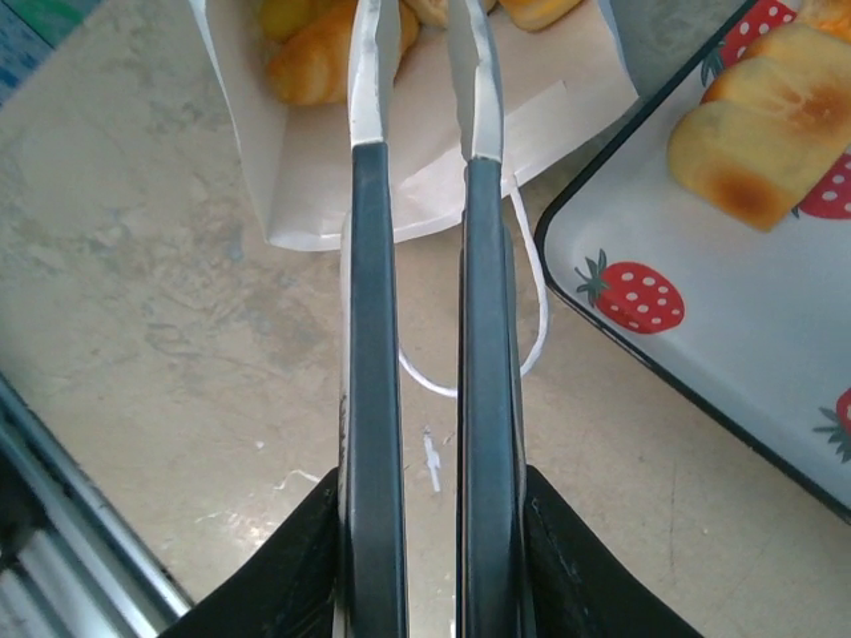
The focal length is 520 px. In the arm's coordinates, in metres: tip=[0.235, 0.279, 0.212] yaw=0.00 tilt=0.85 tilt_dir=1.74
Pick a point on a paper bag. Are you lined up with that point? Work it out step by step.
Paper bag: at (568, 87)
Going straight down, the gripper lands at: (433, 493)
Gap right in the image ≈ 0.046 m
Gap up in the image ≈ 0.190 m
Image right, in the arm's axes = (cos(yaw), sin(yaw)) = (cos(0.00), sin(0.00)) = (1.000, 0.000)
Image up, in the arm's axes = (-sin(yaw), cos(yaw)) = (0.000, 1.000)
Move = gap right · image right + gap up · image up = 0.046 · (1.000, 0.000) + 0.190 · (0.000, 1.000) = (0.046, 0.190) m
Target = tip + move = (0.235, 0.279) + (0.046, 0.190) = (0.281, 0.469) m
Distance to move = √(0.046² + 0.190²) = 0.195 m
Lined up (within 0.02 m)? 0.195 ≥ 0.02, so no
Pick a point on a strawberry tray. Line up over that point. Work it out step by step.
Strawberry tray: at (734, 311)
Going straight down, the gripper lands at: (433, 493)
Gap right in the image ≈ 0.132 m
Gap up in the image ≈ 0.099 m
Image right, in the arm's axes = (cos(yaw), sin(yaw)) = (cos(0.00), sin(0.00)) = (1.000, 0.000)
Image up, in the arm's axes = (-sin(yaw), cos(yaw)) = (0.000, 1.000)
Move = gap right · image right + gap up · image up = 0.132 · (1.000, 0.000) + 0.099 · (0.000, 1.000) = (0.132, 0.099) m
Target = tip + move = (0.235, 0.279) + (0.132, 0.099) = (0.367, 0.378) m
Distance to move = √(0.132² + 0.099²) = 0.165 m
Lined up to begin with (within 0.02 m)? 0.165 ≥ 0.02, so no
